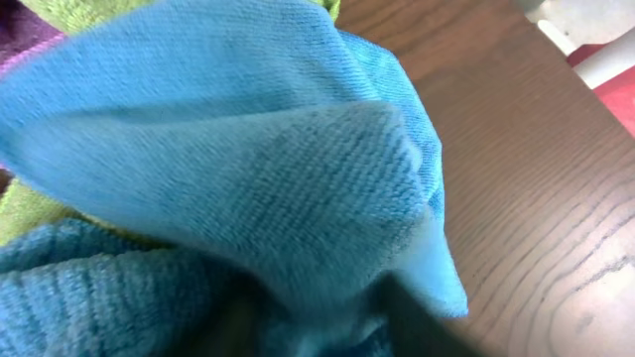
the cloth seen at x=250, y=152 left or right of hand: left
